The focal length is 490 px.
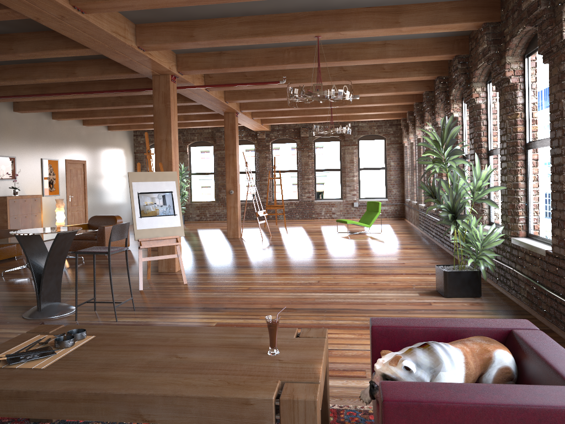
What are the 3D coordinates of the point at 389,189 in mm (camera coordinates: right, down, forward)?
(3569, 8, 16254)

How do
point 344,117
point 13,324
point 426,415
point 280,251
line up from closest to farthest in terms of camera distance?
point 426,415, point 13,324, point 280,251, point 344,117

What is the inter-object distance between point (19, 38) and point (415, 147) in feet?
35.0

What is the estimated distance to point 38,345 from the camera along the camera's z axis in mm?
2584

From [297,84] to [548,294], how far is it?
3358 millimetres

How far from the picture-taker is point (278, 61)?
734 cm

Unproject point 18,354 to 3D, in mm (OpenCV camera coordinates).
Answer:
(-1296, 811, 2400)

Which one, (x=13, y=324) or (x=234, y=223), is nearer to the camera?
(x=13, y=324)

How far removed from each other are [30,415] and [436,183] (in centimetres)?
911

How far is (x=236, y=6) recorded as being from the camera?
220 inches

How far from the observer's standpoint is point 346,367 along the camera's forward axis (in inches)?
142

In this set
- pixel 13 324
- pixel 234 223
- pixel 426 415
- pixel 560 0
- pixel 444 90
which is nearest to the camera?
pixel 426 415

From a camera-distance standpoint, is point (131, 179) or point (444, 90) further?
point (444, 90)

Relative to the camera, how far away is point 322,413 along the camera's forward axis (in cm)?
262

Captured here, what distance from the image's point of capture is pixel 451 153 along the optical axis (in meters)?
5.47

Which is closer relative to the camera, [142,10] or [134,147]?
[142,10]

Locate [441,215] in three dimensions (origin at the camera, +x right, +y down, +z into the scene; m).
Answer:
(1.79, 0.29, 5.51)

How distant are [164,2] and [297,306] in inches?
135

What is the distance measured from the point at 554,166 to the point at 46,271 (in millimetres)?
5111

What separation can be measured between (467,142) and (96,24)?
235 inches

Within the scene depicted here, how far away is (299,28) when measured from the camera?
5.83m

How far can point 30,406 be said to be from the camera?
2034 millimetres

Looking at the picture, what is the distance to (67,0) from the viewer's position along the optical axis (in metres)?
4.62
